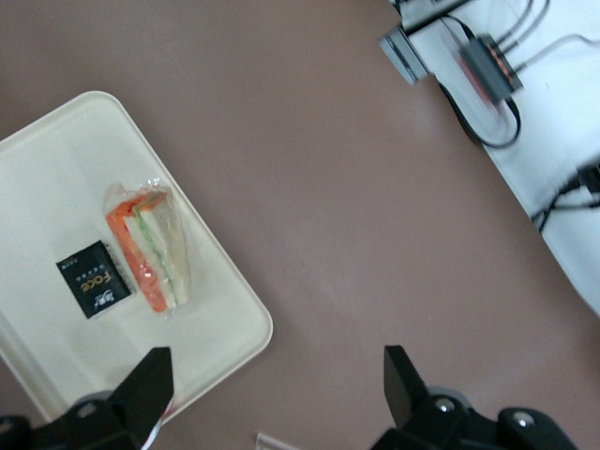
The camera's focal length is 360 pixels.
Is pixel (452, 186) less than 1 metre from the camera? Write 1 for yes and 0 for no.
1
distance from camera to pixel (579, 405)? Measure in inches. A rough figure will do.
19 inches
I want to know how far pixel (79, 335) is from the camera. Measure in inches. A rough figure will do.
17 inches
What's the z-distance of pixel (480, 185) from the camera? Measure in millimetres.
497 millimetres
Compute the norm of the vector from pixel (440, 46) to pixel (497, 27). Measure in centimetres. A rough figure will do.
9 centimetres
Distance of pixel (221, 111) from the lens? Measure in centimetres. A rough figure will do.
46 centimetres
